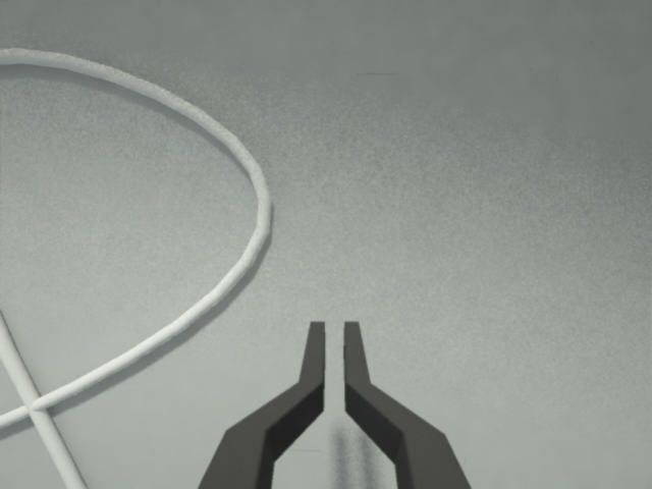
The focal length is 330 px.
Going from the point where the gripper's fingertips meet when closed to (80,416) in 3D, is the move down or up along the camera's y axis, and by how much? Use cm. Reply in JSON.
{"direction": "down", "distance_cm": 5.2}

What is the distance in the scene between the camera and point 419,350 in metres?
0.15

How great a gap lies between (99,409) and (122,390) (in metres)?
0.01

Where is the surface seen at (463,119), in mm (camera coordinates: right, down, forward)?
(60, -55, 143)

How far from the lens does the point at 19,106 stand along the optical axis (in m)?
0.15

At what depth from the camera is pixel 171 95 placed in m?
0.14

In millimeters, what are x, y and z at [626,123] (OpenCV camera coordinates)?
(130, -52, 141)

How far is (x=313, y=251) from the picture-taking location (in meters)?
0.15

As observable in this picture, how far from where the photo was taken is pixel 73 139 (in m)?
0.15

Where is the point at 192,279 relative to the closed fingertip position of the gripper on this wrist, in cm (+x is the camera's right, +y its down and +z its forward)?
(-6.5, -1.4, 4.4)

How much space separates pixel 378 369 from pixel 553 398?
8.1 cm

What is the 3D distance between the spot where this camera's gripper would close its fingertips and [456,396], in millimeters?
83

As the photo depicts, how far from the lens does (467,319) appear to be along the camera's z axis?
14.8 centimetres

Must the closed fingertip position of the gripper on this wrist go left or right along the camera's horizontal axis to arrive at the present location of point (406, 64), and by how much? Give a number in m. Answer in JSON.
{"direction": "right", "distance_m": 0.032}

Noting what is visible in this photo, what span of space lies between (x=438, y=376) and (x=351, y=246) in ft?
0.24

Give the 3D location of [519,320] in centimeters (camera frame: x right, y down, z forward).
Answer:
(8.8, 3.4, 14.8)

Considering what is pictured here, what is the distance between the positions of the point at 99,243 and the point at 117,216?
16 millimetres

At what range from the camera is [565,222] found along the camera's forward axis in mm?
144

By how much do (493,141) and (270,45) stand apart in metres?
0.11

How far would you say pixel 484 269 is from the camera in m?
0.15

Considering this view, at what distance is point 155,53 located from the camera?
0.14 meters

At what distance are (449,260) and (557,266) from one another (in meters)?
0.05
